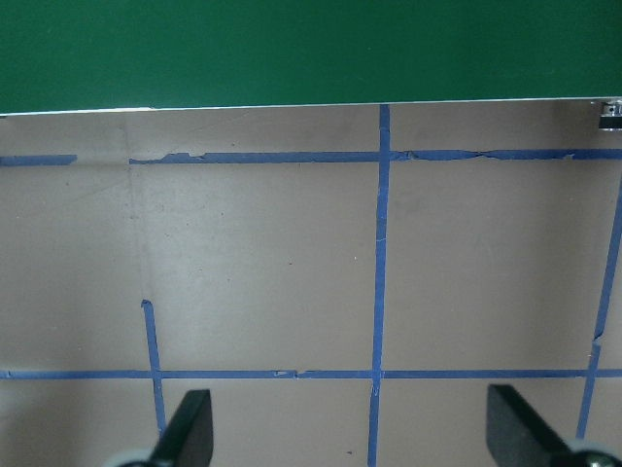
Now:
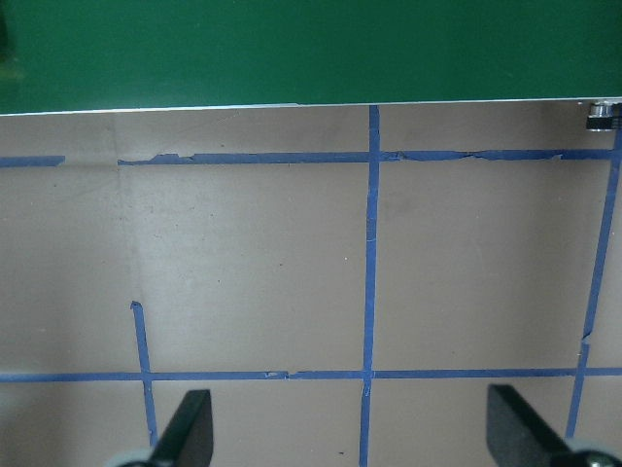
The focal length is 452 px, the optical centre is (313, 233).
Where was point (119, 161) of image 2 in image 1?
[130, 160]
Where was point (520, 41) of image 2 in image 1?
[533, 40]
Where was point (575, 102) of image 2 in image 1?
[588, 102]
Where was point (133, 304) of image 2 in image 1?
[143, 302]
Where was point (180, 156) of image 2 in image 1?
[191, 155]
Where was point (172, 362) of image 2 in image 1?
[182, 360]
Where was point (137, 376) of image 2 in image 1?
[147, 374]
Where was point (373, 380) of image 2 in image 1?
[382, 380]
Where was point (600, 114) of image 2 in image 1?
[612, 113]
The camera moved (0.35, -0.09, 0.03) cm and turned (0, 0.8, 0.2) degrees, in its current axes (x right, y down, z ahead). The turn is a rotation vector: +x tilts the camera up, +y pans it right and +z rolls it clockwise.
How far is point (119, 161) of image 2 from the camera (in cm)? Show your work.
Same point in image 1: (130, 160)
Lens distortion: small
With the camera's turn undone = (130, 160) rotated by (0, -0.8, -0.2) degrees = (122, 160)
Parallax in x = 122 - 119 = 3 px, too small to triangulate
Depth by eye ≈ 44.0 cm
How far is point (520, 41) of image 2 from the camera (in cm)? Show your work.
Same point in image 1: (533, 40)
Lens distortion: small
With the camera's turn undone = (533, 40) rotated by (0, -0.8, -0.2) degrees = (525, 41)
Parallax in x = 525 - 520 = 5 px, too small to triangulate
Depth by eye ≈ 34.7 cm
